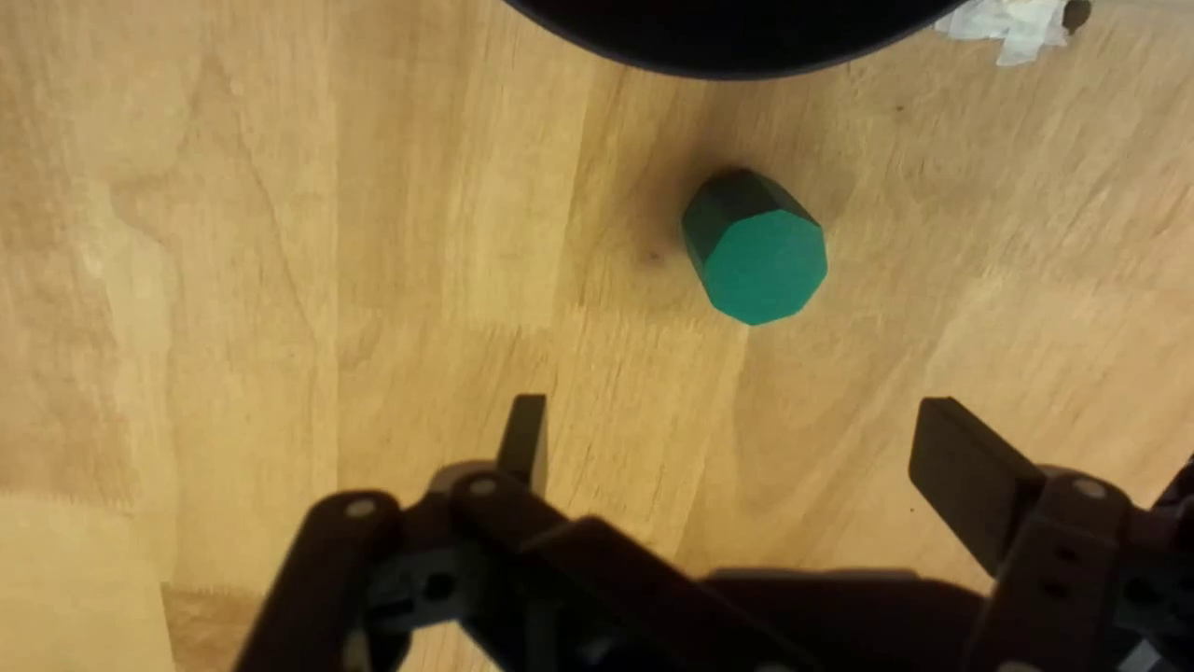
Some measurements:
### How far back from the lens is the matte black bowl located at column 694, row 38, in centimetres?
16.1 centimetres

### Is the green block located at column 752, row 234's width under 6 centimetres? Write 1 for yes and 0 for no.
1

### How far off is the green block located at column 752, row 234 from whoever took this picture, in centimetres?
20.2 centimetres

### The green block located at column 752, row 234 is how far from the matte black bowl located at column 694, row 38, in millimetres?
61 millimetres

